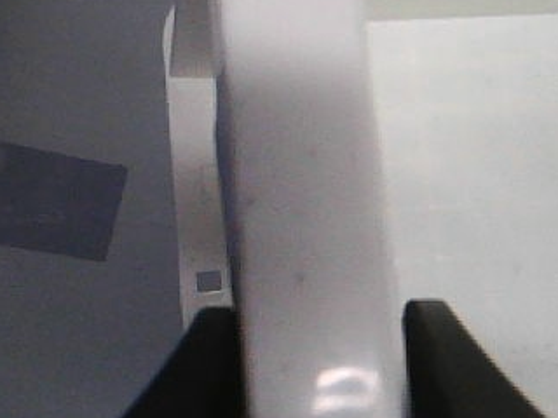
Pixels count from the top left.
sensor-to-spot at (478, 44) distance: 53.5 centimetres
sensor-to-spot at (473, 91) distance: 52.3 centimetres
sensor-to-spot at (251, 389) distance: 9.1 centimetres
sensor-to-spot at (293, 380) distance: 9.1 centimetres
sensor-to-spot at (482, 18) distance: 54.0 centimetres
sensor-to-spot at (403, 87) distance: 51.3 centimetres
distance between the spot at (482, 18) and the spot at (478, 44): 1.9 centimetres
